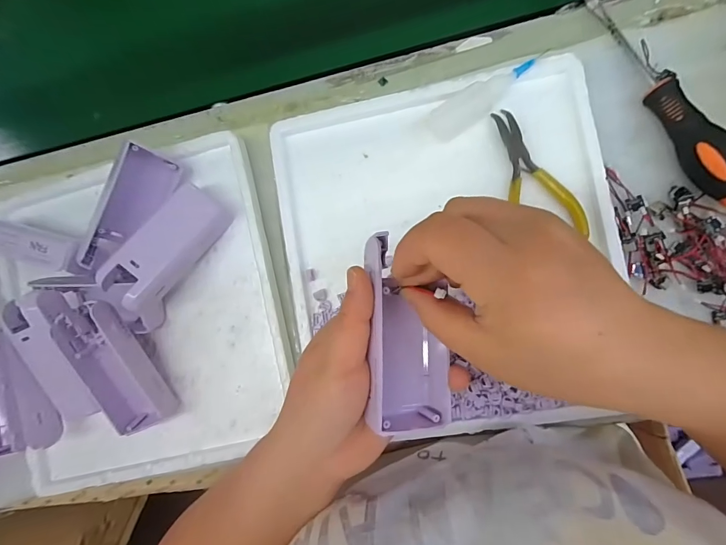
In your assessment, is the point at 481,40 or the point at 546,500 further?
the point at 481,40

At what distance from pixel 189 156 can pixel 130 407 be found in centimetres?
22.3

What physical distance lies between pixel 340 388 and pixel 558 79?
28.2 centimetres

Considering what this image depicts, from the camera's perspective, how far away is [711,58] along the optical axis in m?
0.298

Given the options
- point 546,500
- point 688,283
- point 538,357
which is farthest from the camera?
point 688,283

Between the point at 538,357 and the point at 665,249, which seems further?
the point at 665,249

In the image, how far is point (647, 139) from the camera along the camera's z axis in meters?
0.295

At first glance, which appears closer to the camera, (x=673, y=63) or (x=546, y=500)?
(x=546, y=500)

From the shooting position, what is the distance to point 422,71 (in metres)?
0.331

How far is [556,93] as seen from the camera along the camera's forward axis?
290mm

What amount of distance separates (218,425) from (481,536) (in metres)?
0.229

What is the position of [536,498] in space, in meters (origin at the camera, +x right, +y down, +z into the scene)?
(0.085, 0.111, 0.178)

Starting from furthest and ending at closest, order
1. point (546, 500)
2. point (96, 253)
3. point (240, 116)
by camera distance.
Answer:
point (240, 116) → point (96, 253) → point (546, 500)

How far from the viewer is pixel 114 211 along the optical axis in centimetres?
30.0

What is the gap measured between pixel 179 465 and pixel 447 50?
0.425m

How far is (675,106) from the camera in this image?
27.7cm

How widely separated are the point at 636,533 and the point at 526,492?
4.6 cm

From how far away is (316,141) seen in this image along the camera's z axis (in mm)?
322

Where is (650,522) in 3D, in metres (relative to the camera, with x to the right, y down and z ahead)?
(0.134, 0.116, 0.168)

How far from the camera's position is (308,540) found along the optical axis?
0.205m

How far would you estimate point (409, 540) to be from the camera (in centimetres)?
18.5

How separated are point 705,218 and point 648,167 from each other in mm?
56

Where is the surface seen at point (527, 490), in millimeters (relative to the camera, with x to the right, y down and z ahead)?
(83, 109, 182)
